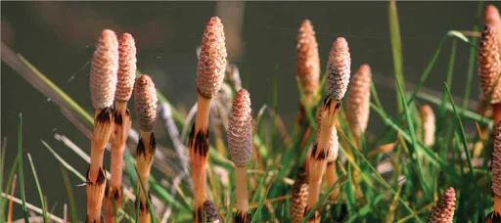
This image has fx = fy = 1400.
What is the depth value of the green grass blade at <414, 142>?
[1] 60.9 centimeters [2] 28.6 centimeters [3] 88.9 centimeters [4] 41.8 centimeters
1

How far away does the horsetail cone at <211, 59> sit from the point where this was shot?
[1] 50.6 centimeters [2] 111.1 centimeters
1

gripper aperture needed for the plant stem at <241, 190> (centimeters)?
0.4 centimeters

